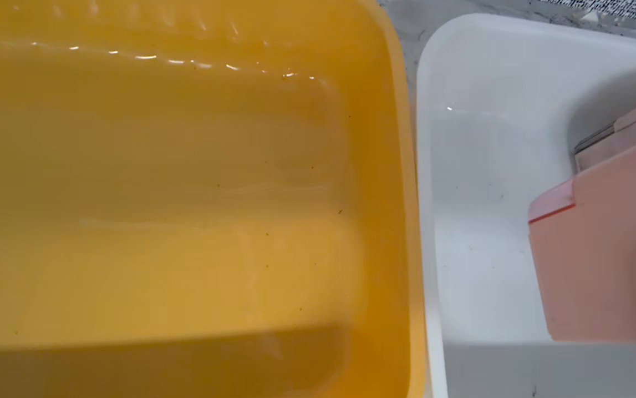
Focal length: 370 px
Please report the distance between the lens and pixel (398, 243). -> 182 mm
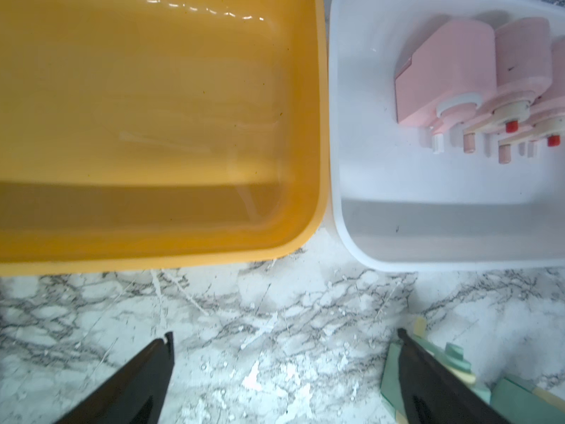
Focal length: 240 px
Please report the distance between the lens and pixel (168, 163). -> 223 mm
